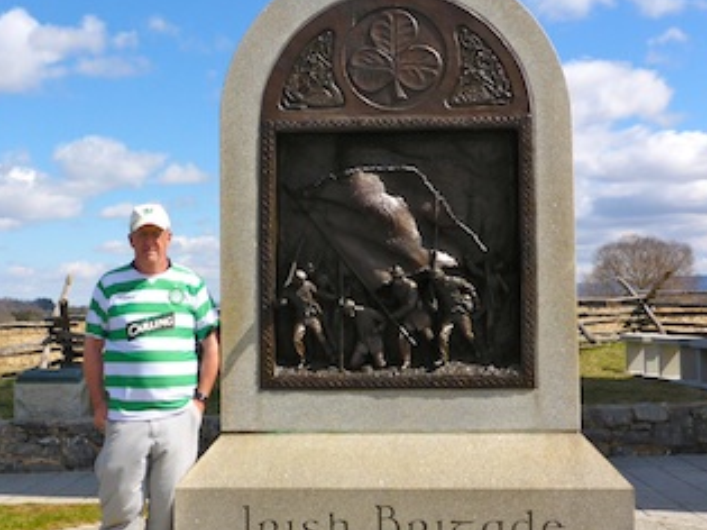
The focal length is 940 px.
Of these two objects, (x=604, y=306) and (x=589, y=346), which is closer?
(x=589, y=346)

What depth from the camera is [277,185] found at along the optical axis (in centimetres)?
478

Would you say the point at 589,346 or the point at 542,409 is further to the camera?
the point at 589,346

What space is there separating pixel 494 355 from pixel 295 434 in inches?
42.5

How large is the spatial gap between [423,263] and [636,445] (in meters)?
5.16

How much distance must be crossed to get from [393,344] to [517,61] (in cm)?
154

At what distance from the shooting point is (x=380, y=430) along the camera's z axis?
4.75 meters

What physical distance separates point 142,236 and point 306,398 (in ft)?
3.87

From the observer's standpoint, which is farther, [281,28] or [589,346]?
[589,346]

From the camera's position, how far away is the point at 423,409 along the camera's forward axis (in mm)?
4749

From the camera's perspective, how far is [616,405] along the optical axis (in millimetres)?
9189

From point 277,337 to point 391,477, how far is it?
0.97 metres

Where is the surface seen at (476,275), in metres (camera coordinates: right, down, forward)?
(0.62, 0.05, 4.79)

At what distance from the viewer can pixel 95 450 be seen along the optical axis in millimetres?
8932

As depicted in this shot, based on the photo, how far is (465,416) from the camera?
474cm

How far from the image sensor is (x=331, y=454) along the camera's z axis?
4514mm

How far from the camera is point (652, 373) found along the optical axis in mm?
12782

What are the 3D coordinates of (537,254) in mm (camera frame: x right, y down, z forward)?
(904, -52, 4712)

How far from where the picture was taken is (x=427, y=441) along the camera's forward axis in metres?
4.66

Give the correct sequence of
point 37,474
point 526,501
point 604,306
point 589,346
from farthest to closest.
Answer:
point 604,306
point 589,346
point 37,474
point 526,501

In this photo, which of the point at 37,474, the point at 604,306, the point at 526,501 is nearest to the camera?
the point at 526,501

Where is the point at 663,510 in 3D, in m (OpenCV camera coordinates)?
(2.13, 1.69, 6.70)

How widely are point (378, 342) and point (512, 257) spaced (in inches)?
31.4
